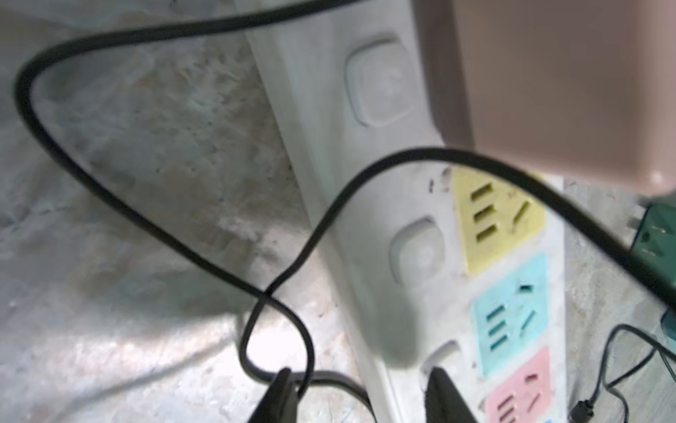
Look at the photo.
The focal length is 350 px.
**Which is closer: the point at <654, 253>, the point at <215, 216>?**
I'd say the point at <215, 216>.

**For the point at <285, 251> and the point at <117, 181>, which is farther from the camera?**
The point at <285, 251> lies farther out.

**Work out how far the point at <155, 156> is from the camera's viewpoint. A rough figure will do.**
The depth is 9 centimetres.

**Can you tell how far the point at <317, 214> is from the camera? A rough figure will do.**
The point at <317, 214> sits about 9 centimetres away.

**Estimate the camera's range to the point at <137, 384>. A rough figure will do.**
Close to 11 centimetres.

